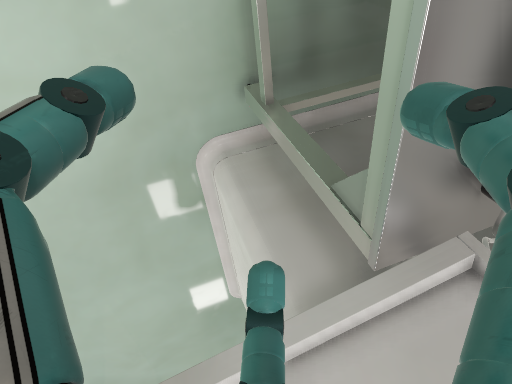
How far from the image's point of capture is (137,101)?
1041mm

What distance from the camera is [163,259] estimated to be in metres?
1.47

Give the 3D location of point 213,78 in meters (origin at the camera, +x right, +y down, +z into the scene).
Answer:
(-0.131, -0.349, 1.077)

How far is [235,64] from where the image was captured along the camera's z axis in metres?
1.07

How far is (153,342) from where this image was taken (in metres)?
1.81

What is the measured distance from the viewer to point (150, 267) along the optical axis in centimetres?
147.7

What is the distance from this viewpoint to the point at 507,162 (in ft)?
0.25

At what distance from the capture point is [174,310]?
5.610 ft

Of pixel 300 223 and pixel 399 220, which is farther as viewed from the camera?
pixel 300 223

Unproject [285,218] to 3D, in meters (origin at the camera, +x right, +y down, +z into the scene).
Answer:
(0.079, 0.071, 0.939)

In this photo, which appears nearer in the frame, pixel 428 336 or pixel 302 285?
pixel 428 336

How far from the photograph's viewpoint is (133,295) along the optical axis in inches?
60.85

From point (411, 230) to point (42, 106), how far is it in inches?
22.41

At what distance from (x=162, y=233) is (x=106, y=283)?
33.3 cm

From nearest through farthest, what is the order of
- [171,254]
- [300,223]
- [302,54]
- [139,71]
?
[300,223] < [139,71] < [302,54] < [171,254]

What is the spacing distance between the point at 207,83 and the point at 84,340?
4.332 ft

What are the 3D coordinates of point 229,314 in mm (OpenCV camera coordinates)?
(-144, 663, 1895)

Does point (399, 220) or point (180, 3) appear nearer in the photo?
point (399, 220)

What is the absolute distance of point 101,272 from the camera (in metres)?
1.40

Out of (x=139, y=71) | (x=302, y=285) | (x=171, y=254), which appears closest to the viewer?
(x=302, y=285)

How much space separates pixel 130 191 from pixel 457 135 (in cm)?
122.6

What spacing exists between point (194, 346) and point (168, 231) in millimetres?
920

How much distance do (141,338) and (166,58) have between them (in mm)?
1387
